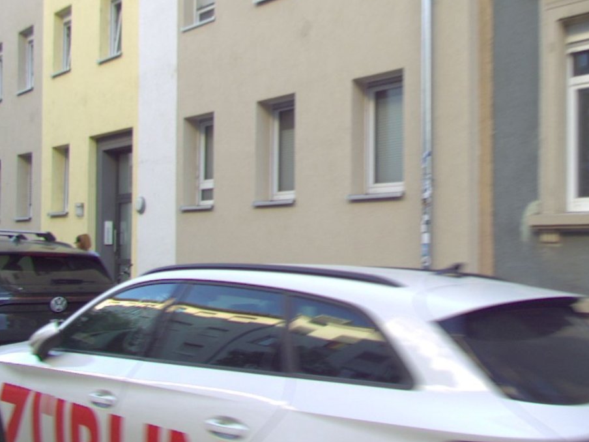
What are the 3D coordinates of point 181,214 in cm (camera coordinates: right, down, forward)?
(-174, -9, 1044)

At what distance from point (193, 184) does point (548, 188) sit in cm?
599

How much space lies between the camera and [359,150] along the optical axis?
25.8 ft

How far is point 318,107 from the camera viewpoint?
8219 mm

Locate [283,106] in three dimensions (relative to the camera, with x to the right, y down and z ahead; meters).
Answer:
(-0.13, -1.54, 9.15)

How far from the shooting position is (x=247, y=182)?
363 inches

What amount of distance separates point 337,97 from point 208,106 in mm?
2710

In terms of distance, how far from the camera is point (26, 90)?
15.5 m

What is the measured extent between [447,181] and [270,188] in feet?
10.2

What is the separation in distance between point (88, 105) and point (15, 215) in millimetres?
3929

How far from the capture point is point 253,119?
9.18 meters

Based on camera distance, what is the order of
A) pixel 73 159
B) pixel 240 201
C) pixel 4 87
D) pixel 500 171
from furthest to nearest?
pixel 4 87
pixel 73 159
pixel 240 201
pixel 500 171

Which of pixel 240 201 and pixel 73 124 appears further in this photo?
pixel 73 124

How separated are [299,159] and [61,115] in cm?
721

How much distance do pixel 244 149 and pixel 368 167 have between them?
214cm

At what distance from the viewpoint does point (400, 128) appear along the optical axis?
777 centimetres

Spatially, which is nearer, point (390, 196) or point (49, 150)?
point (390, 196)

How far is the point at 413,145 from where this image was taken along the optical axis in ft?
25.1

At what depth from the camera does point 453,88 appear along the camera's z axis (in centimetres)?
677

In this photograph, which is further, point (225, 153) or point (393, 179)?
point (225, 153)

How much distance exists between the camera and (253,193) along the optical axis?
9.12 meters

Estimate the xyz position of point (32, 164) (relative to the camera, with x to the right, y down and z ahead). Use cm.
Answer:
(-555, -117, 1470)

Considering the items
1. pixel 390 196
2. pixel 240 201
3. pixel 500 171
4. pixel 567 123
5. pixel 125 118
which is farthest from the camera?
pixel 125 118
